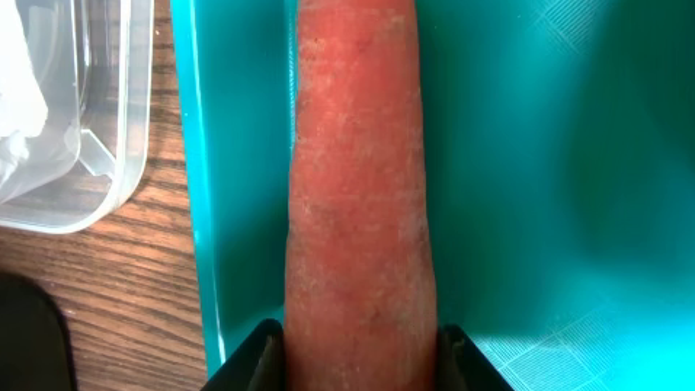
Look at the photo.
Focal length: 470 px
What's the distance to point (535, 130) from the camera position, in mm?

86

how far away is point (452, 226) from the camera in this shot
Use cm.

9.5

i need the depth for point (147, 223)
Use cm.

11.8

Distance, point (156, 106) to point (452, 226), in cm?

7.0

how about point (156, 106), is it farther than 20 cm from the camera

no

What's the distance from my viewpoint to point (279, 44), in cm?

9.0

